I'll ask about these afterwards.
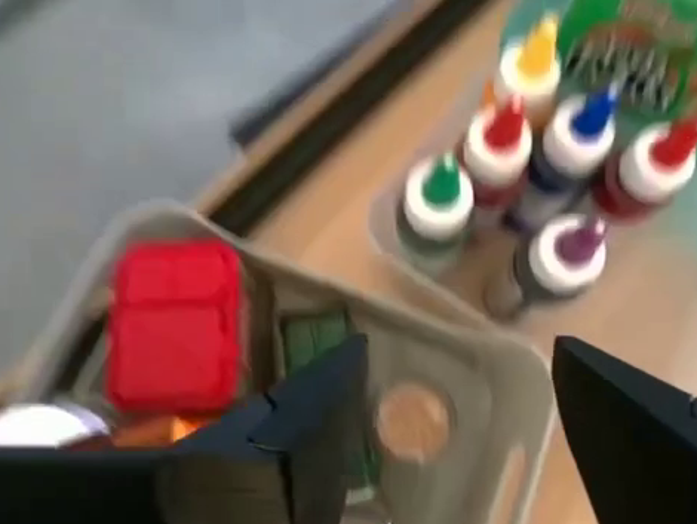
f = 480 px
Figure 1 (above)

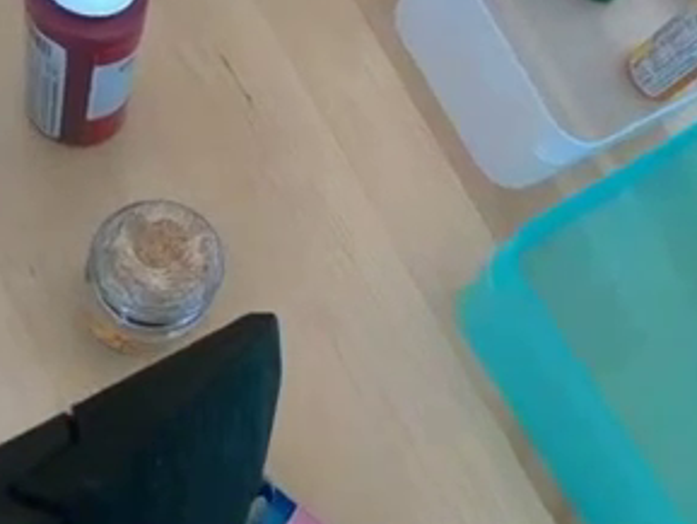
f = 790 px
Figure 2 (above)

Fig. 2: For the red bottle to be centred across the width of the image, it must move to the right.
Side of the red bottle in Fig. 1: right.
